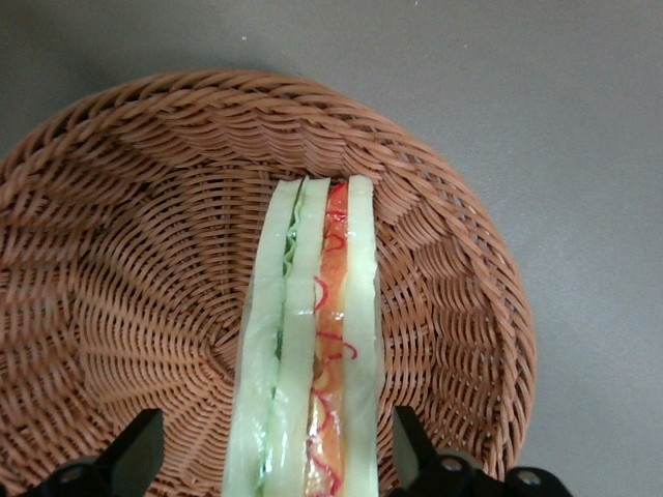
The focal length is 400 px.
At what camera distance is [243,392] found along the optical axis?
14.3 centimetres

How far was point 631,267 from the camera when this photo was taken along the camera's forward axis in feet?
0.759

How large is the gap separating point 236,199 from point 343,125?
3.06 inches

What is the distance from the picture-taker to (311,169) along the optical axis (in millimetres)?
204

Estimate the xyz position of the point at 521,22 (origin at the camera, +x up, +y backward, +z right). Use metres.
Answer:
(0.120, -0.207, 0.097)

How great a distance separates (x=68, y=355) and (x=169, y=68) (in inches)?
7.02

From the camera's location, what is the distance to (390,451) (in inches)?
9.78

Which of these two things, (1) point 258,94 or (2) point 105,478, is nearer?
(2) point 105,478

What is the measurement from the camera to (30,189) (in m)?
0.184

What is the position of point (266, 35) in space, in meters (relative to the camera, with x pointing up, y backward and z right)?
(0.116, -0.213, -0.036)

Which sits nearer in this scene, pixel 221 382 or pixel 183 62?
pixel 183 62

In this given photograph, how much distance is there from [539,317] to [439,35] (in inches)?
6.68

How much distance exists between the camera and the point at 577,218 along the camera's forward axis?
8.92 inches

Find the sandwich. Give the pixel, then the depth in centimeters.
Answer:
[307, 343], 14.7 centimeters

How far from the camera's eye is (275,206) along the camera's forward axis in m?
0.186

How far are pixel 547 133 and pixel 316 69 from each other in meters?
0.130

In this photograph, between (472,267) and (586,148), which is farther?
(586,148)

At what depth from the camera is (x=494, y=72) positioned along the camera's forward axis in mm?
212
